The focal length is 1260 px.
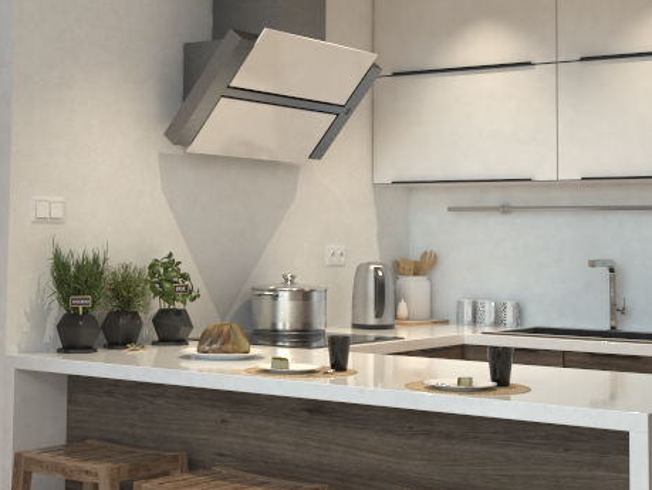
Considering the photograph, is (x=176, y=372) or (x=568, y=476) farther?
(x=176, y=372)

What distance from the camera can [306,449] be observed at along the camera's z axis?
3456mm

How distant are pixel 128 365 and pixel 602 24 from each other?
2.47m

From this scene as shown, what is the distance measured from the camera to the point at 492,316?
543cm

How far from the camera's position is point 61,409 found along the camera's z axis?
3.95 metres

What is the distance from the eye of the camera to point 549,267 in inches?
213

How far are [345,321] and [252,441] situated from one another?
1.84 m

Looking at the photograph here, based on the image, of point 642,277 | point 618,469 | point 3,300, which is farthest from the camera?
point 642,277

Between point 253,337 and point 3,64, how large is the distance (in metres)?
1.35

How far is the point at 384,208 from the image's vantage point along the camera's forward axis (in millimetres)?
5613

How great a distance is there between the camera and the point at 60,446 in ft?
12.1

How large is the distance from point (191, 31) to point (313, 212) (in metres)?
1.01

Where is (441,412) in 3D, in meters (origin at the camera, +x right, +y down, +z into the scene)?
(0.29, 0.42, 3.23)

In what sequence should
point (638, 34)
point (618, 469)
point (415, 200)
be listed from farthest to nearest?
point (415, 200)
point (638, 34)
point (618, 469)

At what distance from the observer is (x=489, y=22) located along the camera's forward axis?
521 cm

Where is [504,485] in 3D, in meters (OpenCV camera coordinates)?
(0.43, 0.58, 3.13)

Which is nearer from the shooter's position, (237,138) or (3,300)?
(3,300)

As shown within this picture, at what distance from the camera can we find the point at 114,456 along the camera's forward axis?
3.57 meters

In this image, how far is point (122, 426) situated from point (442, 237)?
226cm

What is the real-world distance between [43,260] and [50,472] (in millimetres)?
730

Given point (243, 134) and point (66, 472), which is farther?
point (243, 134)

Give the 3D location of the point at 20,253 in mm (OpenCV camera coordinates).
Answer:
(-938, 27, 3846)

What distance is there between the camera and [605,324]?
5.27 meters
